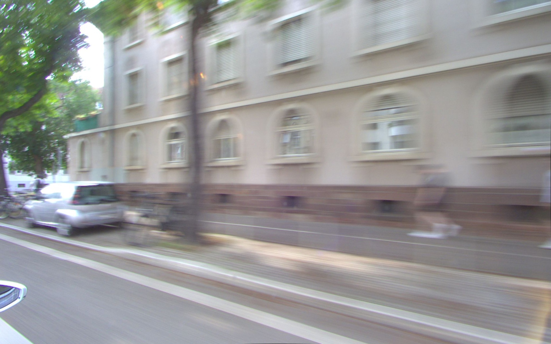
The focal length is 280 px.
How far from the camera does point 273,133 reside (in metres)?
9.87

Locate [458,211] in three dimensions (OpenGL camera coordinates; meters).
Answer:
(4.49, -0.81, -6.95)

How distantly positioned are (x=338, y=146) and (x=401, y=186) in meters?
2.14

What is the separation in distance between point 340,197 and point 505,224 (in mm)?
3940

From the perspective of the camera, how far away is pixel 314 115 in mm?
9078

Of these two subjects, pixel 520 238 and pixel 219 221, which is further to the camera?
pixel 219 221

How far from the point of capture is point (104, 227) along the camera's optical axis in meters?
9.08

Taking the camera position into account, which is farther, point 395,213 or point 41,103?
point 41,103

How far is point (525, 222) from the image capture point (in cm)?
641

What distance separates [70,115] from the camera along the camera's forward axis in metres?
23.3

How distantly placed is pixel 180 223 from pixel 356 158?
523cm

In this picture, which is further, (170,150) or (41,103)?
(41,103)

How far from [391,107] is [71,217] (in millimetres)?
9231

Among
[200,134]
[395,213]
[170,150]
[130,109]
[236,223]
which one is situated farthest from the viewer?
[130,109]

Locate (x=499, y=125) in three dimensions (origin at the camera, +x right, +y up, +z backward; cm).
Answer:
(537, 118, -676)

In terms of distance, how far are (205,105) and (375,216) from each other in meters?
5.40

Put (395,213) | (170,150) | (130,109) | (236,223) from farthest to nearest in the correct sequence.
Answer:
(130,109) > (170,150) > (236,223) > (395,213)

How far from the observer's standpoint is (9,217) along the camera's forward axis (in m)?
11.0

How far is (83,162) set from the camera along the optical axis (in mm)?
17549

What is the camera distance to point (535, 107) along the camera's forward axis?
6.36 meters

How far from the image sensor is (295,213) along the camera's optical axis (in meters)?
9.36

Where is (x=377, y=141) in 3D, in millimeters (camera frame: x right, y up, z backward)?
(3087, 1035, -8544)

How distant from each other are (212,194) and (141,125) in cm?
588
